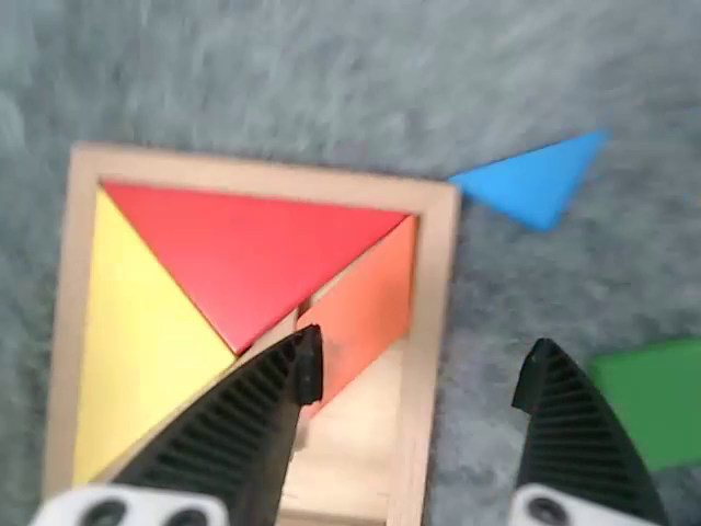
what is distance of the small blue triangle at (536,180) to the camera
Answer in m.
approximately 0.148 m
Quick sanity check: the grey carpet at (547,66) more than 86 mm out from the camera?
yes
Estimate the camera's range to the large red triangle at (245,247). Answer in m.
approximately 0.153 m
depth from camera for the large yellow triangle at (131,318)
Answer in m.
approximately 0.154 m
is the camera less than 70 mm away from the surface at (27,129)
no
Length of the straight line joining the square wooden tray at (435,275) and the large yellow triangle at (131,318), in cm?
approximately 9.5 cm
